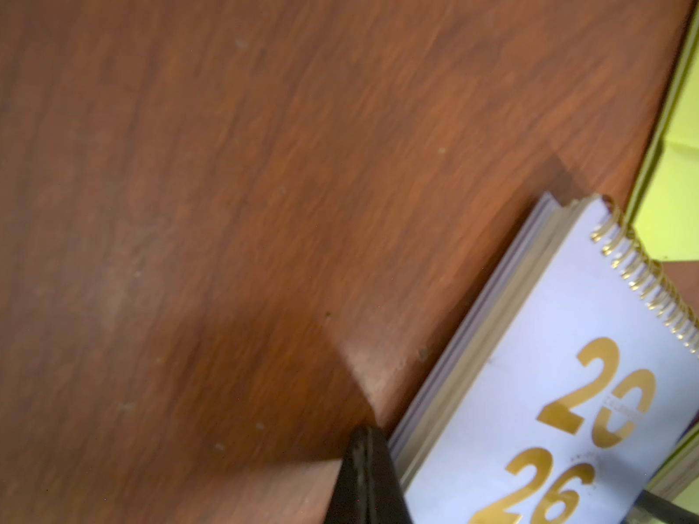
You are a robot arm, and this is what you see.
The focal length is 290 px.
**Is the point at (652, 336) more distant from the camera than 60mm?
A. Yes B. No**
A

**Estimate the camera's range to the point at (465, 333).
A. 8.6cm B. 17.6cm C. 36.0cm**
A

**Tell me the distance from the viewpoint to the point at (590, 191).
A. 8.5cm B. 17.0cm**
A

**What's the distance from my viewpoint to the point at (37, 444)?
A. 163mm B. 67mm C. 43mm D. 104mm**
B

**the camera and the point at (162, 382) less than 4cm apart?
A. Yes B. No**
B

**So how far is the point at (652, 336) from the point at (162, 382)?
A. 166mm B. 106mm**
A

